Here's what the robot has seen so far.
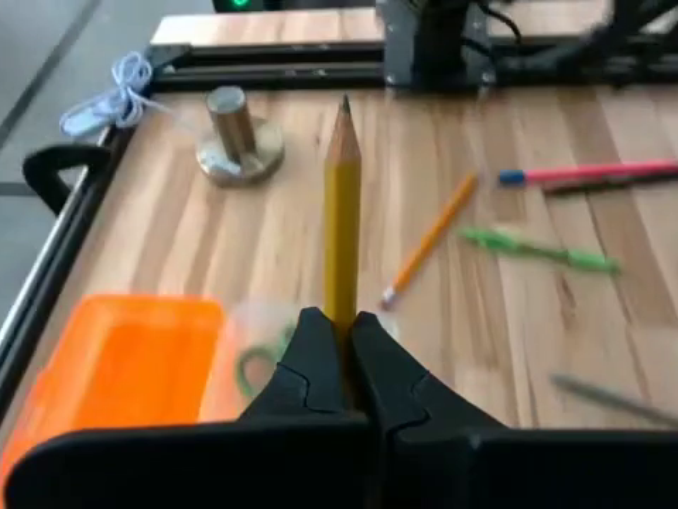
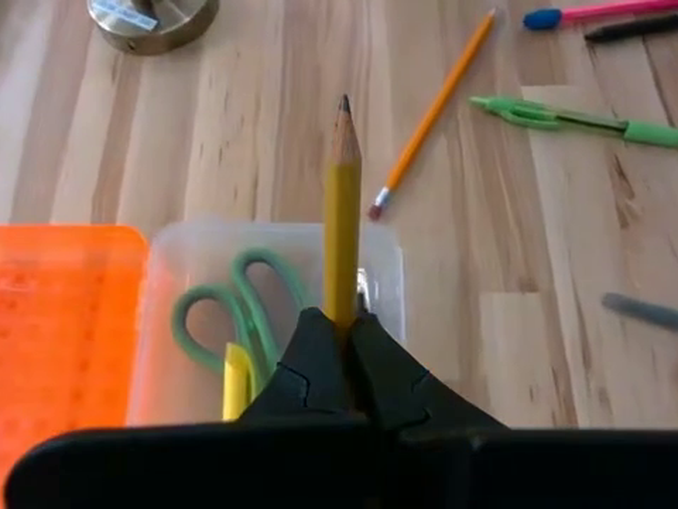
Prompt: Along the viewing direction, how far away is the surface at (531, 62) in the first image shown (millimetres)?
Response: 542 millimetres.

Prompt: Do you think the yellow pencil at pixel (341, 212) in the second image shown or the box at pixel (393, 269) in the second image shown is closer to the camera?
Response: The yellow pencil.

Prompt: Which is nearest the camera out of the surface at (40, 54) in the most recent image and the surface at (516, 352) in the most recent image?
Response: The surface at (516, 352) in the most recent image.

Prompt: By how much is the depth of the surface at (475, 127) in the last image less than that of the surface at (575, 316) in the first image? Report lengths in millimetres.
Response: 78 millimetres.

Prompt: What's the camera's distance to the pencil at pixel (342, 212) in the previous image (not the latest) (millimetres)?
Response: 95 millimetres.

